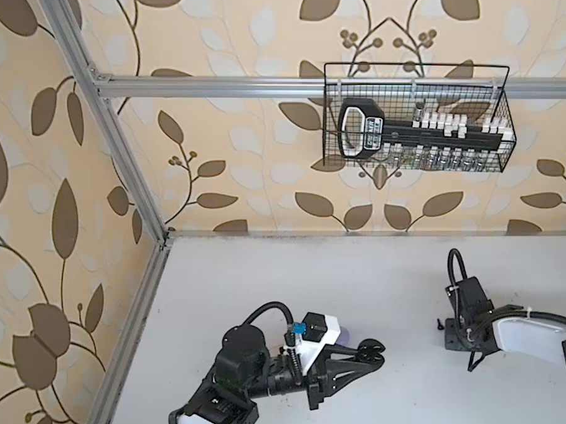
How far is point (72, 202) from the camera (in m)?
0.906
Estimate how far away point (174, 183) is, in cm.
113.9
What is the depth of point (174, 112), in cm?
99.8
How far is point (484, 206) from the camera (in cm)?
119.5
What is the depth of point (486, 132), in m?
0.840
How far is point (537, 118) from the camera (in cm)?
100.0
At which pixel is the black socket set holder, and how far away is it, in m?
(365, 130), 0.847 m
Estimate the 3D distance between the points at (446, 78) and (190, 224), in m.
0.752
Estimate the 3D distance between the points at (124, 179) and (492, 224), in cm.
93.7
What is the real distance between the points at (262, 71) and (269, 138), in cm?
15.0
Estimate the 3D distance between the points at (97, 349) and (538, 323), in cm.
87.7
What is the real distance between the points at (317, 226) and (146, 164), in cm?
44.8
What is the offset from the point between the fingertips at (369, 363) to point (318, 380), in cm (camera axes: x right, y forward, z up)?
-7.4, -6.3, -1.3
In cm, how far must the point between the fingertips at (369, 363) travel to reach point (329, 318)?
12.2
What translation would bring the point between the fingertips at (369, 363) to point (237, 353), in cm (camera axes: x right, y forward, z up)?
-17.6, -11.1, 3.3
